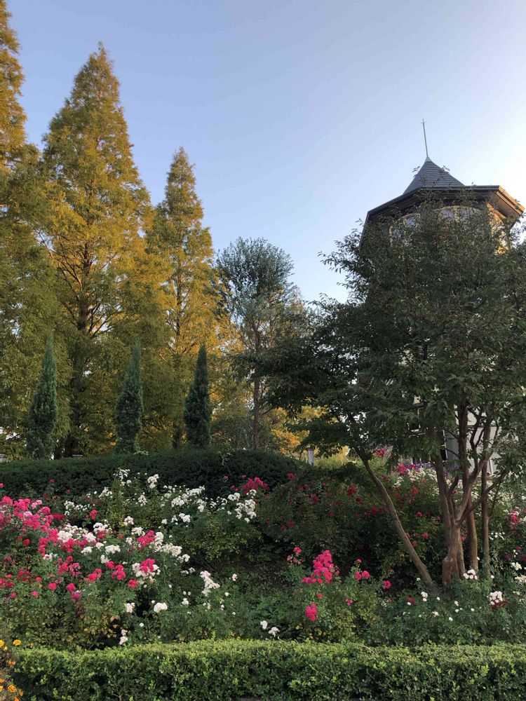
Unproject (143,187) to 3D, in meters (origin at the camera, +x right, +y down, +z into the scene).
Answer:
(-4.29, -5.85, 15.84)

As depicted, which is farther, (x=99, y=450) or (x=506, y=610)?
(x=99, y=450)

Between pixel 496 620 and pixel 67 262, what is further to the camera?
pixel 67 262

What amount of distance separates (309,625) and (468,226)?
4448mm

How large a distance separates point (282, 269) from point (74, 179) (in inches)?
293

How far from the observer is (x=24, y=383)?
11.2 m

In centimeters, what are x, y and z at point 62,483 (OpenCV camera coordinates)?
(-365, 243, 806)

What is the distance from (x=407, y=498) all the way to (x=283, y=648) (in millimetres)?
4006

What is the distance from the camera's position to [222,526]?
5.75 metres

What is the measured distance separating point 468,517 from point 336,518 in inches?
69.5

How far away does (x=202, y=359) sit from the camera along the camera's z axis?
1262cm

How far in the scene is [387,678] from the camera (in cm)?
304

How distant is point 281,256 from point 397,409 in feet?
40.5

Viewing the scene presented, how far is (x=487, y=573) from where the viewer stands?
4855mm

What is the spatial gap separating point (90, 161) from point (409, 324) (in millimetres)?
13192

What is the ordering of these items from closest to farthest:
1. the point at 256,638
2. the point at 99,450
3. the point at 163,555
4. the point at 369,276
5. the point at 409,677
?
the point at 409,677 < the point at 256,638 < the point at 163,555 < the point at 369,276 < the point at 99,450

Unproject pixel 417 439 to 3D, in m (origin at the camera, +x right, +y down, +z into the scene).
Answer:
(1.55, 0.89, 4.42)

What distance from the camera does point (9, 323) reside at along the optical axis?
11.4 m

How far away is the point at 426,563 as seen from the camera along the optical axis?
19.2 ft

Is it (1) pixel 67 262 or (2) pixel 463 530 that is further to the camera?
(1) pixel 67 262

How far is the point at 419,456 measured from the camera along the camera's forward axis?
4.38 m

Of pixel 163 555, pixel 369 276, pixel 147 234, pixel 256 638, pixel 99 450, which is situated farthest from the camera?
pixel 147 234

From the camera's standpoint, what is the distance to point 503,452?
4152 millimetres
